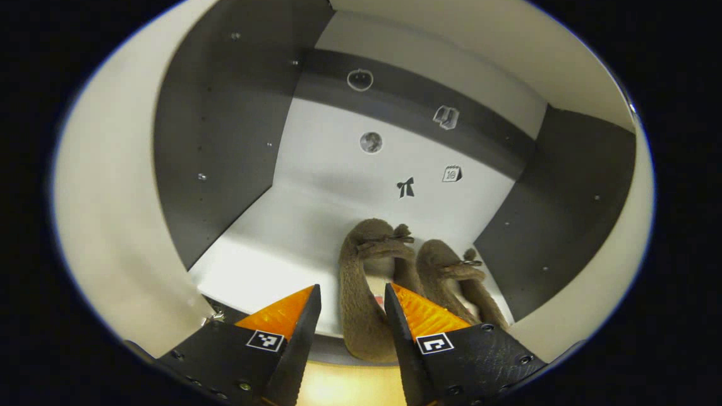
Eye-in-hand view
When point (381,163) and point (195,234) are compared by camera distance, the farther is point (381,163).
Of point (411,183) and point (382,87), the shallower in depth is point (382,87).
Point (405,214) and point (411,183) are 8.3 cm apart.
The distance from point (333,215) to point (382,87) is 27.6 cm.
